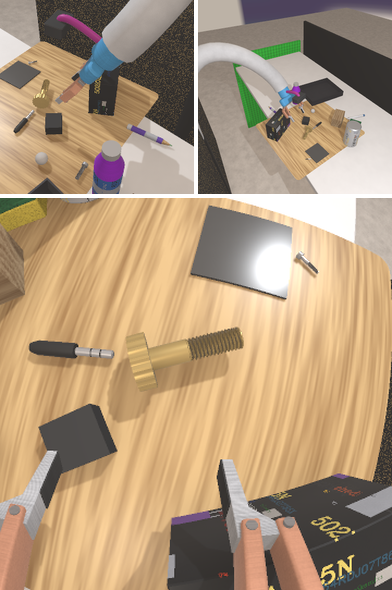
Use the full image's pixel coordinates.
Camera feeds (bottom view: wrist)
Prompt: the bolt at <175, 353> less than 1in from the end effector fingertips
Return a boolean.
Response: false

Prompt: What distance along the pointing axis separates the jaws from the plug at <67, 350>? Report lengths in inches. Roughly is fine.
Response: around 4in

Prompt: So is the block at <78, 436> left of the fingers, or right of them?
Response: left

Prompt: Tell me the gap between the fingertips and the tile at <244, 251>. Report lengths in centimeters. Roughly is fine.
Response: around 19cm

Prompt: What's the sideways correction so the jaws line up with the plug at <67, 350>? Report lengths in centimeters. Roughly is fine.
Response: 6cm to the left

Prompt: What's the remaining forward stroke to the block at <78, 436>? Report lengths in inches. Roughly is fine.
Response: around 2in

